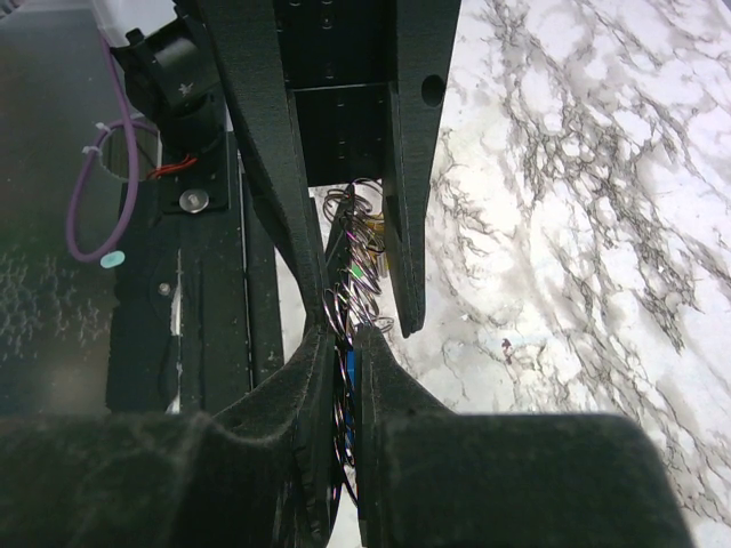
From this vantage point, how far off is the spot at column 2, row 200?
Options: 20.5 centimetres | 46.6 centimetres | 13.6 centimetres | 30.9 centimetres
46.6 centimetres
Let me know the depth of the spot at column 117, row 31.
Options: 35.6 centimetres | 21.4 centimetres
35.6 centimetres
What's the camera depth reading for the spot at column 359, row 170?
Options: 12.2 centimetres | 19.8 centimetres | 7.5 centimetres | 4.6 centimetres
19.8 centimetres
